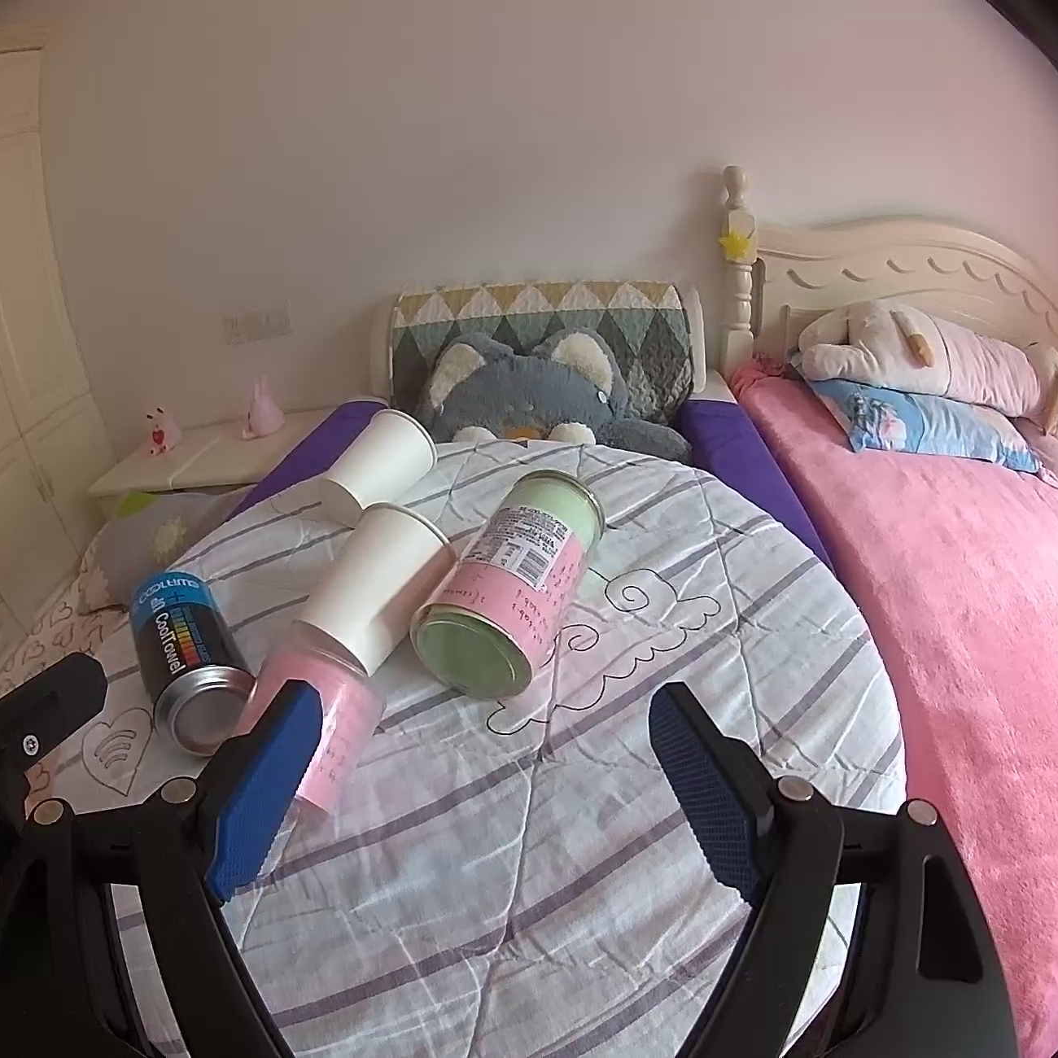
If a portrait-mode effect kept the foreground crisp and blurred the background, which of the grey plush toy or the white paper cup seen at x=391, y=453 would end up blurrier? The grey plush toy.
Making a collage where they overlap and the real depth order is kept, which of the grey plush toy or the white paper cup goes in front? The white paper cup.
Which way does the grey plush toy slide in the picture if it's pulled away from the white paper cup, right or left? Right.
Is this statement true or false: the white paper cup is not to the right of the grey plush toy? True.
